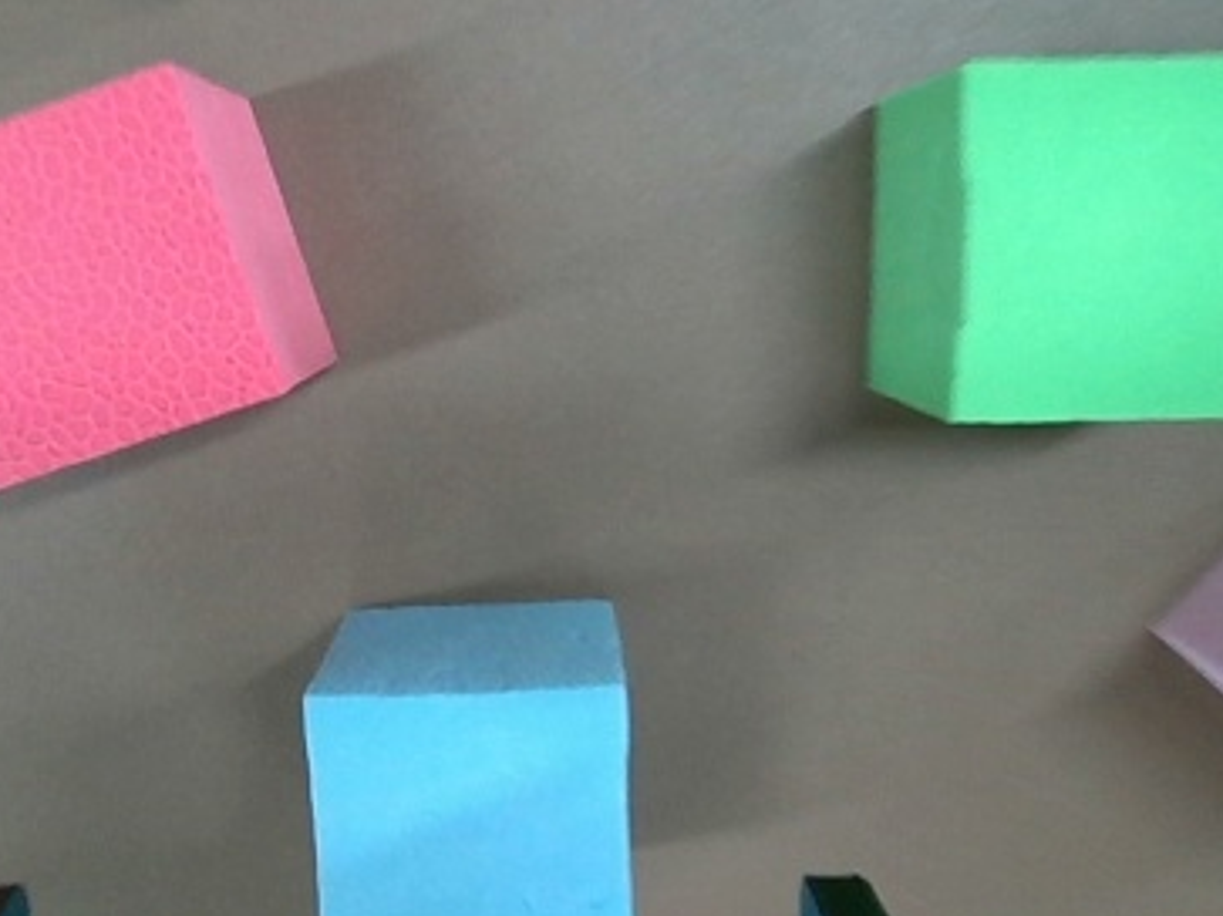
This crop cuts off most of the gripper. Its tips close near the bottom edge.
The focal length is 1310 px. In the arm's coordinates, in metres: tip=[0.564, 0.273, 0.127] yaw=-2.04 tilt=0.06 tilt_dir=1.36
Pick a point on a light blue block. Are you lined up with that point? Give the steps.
Light blue block: at (473, 799)
Spot straight below the gripper: (463, 705)
Error right in the picture ≈ 0.001 m
Error up in the picture ≈ -0.017 m
Picture right, in the arm's axes = (cos(yaw), sin(yaw)) = (cos(-2.04), sin(-2.04)) = (-0.452, -0.892)
Picture up, in the arm's axes = (-sin(yaw), cos(yaw)) = (0.892, -0.452)
Move = error right × picture right + error up × picture up = 0.001 × (-0.452, -0.892) + (-0.017) × (0.892, -0.452) = (-0.016, 0.007) m
Target = tip + move = (0.564, 0.273) + (-0.016, 0.007) = (0.548, 0.280) m
Length of the move = √((-0.016)² + 0.007²) = 0.017 m
Lined up (within 0.02 m)? 0.017 < 0.02, so yes
